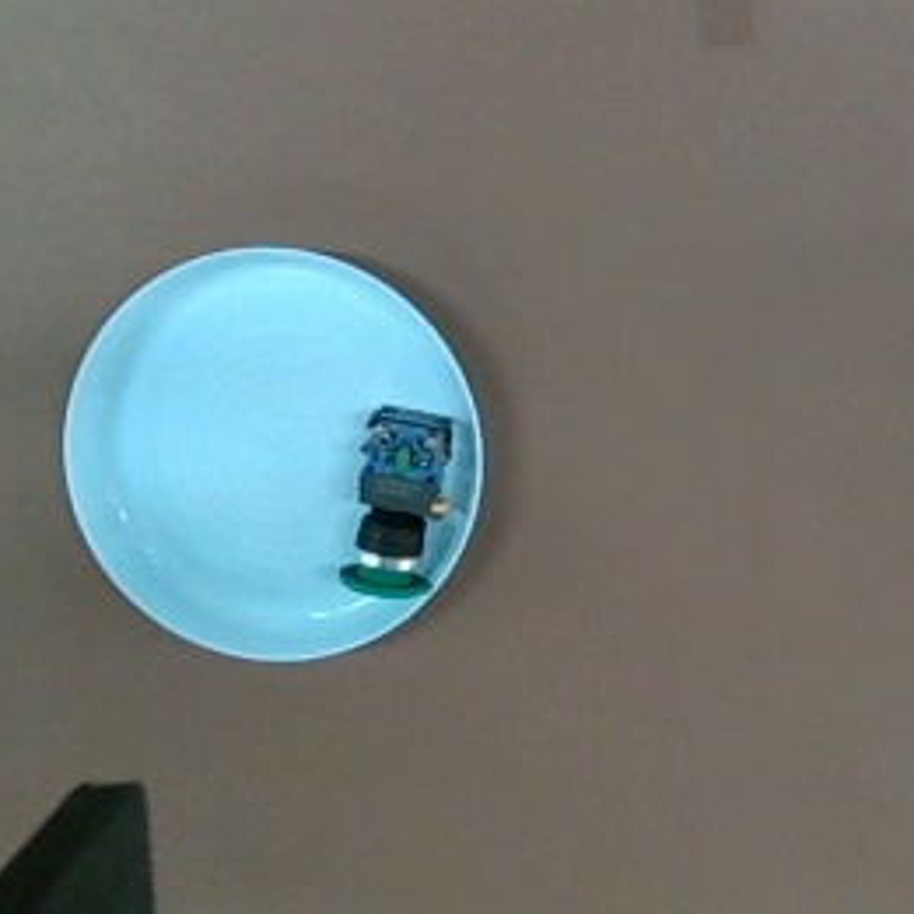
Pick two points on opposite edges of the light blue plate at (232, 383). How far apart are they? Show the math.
Real span: about 18.3 cm
Edges: (273, 250), (273, 660)
Span in pixels = 660 - 250 = 410 px
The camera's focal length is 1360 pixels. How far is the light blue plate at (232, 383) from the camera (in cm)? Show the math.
Distance = focal length * real span / span in pixels = 1360 * 18.3 / 410 = 60.7 cm
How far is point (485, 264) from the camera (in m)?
0.598
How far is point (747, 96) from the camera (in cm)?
58.7
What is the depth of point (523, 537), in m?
0.610
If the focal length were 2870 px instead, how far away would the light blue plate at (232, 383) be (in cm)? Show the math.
Distance = focal length * real span / span in pixels = 2870 * 18.3 / 410 = 128.1 cm
